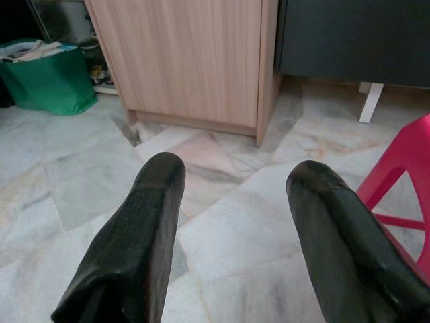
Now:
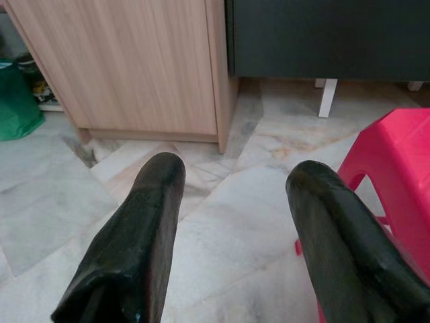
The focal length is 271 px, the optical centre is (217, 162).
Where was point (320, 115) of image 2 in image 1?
[361, 120]
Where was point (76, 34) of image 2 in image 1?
[139, 23]
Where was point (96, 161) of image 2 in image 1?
[140, 141]
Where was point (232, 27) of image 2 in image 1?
[283, 26]
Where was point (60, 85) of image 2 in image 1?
[118, 69]
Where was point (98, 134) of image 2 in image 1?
[144, 117]
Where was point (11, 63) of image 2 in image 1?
[76, 47]
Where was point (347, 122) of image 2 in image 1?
[387, 129]
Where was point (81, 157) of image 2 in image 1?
[127, 136]
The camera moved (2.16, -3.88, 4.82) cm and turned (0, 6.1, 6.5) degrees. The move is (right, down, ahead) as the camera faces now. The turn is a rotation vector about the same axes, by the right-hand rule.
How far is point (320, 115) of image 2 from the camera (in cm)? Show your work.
In image 1: (361, 120)
Lens distortion: small
Corrected for the turn = (361, 120) rotated by (0, -6.1, -6.5) degrees = (321, 108)
Disparity in y = 108 - 115 = -7 px, too small to triangulate
Depth by eye ≈ 109.8 cm
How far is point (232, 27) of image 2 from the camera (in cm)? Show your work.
In image 1: (283, 26)
Lens distortion: small
Corrected for the turn = (283, 26) rotated by (0, -6.1, -6.5) degrees = (238, 23)
Disparity in x = 238 - 232 = 6 px, too small to triangulate
Depth by eye ≈ 82.8 cm
